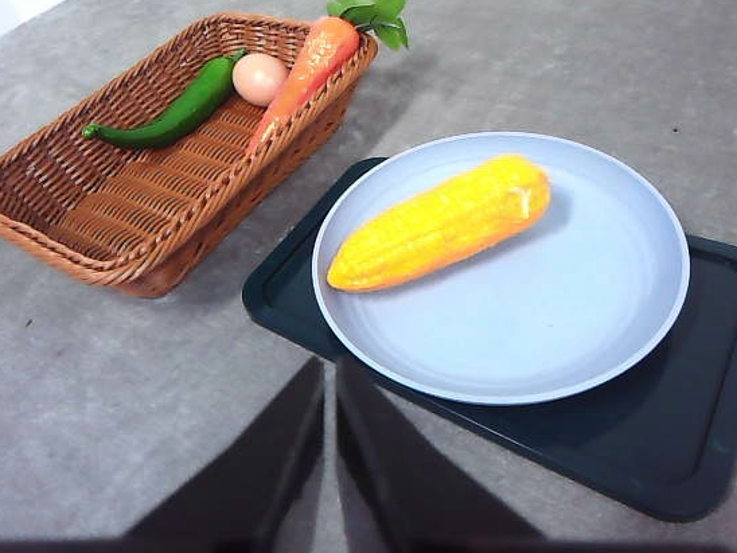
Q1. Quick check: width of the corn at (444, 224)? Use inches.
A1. I'd say 1.7 inches.

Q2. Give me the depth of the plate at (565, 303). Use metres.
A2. It's roughly 0.328 metres from the lens.

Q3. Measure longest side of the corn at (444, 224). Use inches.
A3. It's about 5.3 inches long.

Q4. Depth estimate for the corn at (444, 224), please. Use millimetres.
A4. Somewhere near 333 millimetres.

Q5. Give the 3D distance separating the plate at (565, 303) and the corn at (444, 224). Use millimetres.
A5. Roughly 77 millimetres in a straight line.

